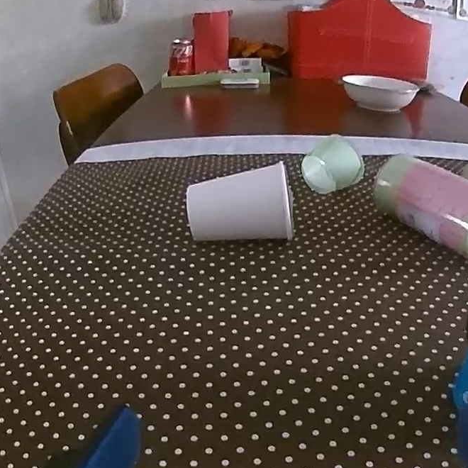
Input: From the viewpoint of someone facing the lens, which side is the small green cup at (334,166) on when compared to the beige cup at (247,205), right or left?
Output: left
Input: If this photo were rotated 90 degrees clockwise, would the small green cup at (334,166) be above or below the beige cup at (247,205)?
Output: below
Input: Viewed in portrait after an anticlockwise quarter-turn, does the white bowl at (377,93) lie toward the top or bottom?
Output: top
